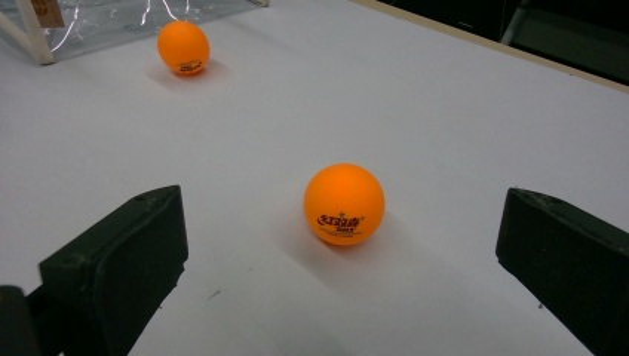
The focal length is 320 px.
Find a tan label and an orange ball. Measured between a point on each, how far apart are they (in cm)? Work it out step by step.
Tan label: at (49, 22), depth ≈ 26.2 cm
Orange ball: at (181, 40), depth ≈ 24.6 cm
Offset in the image plane ≈ 11.6 cm
Depth offset = 26.2 − 24.6 = 1.6 cm
Straight-line distance = √(offset in the image plane² + depth offset²) = √(11.6² + 1.6²) = 11.7 cm
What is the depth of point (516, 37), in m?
1.374
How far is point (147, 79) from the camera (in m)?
0.263
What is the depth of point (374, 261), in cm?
16.3
